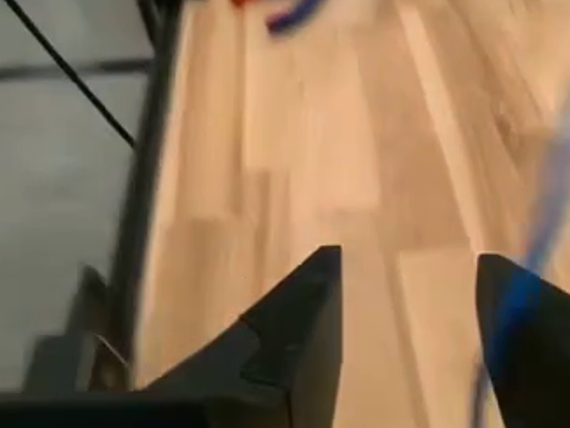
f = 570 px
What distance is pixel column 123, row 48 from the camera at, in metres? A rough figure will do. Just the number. 1.76
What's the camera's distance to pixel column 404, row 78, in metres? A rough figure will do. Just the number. 0.42
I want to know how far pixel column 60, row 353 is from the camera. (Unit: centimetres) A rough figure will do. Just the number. 25
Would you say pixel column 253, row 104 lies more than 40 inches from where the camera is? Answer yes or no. No.
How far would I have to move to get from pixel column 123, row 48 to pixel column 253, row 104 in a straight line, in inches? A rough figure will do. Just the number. 58
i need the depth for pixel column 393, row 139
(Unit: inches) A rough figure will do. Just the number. 15
